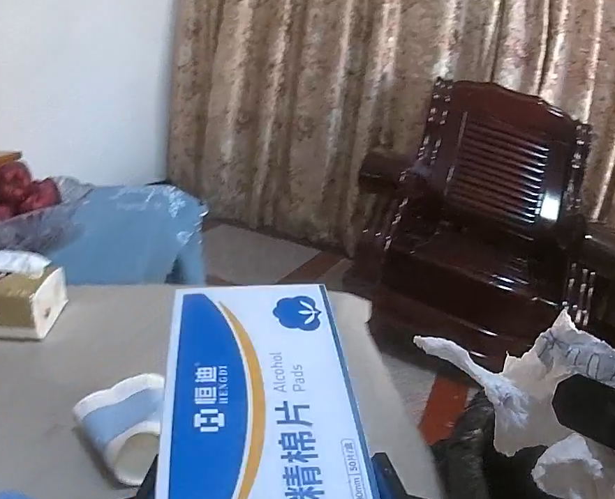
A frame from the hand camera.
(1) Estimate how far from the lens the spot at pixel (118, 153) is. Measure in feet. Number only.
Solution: 7.3
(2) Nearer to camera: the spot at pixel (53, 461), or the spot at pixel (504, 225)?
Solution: spot at pixel (53, 461)
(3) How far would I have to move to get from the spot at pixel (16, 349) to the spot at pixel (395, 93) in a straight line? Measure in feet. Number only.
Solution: 6.2
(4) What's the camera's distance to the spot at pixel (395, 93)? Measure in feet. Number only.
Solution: 6.3
